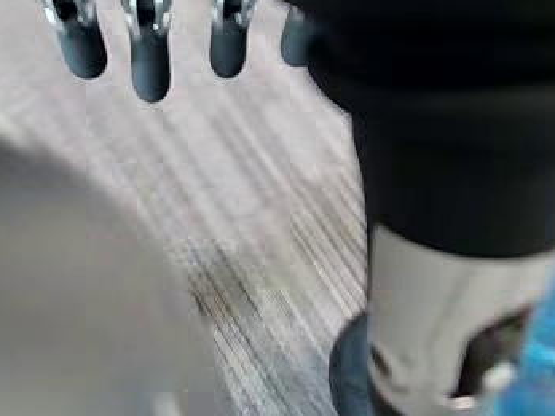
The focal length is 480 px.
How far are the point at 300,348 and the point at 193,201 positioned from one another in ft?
0.660

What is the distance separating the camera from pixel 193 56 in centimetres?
59.4

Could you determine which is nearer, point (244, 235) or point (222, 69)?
point (222, 69)

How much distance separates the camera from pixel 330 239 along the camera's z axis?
0.587m

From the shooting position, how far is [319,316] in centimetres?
56.4

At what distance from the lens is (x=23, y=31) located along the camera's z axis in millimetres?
545

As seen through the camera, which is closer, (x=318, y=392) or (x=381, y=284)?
(x=381, y=284)

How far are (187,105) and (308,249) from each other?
0.226 meters

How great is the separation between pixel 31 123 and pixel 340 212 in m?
0.382

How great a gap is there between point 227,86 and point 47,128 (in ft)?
0.740

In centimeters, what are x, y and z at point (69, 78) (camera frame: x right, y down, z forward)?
(-25.1, -15.7, 54.5)

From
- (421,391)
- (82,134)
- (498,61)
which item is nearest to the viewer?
(498,61)

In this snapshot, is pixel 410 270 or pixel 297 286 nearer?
pixel 410 270

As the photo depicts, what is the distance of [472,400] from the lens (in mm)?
73

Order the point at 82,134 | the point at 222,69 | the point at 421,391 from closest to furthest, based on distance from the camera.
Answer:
the point at 421,391, the point at 222,69, the point at 82,134

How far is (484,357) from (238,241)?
49.4cm

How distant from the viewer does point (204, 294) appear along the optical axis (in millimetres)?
535

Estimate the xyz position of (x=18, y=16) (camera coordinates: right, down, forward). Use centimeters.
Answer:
(-32.1, -23.9, 54.7)

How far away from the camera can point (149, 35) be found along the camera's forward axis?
0.511 ft

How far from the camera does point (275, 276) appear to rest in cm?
56.1

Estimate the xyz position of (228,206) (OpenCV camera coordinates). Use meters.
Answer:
(-0.057, -0.002, 0.564)

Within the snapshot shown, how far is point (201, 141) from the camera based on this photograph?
0.572 m
